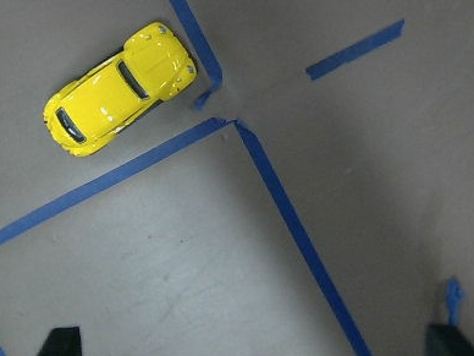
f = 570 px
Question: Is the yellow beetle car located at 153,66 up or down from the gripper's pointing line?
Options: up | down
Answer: up

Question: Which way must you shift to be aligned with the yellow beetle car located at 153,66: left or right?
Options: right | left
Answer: left

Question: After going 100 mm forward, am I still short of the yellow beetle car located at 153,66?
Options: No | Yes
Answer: Yes

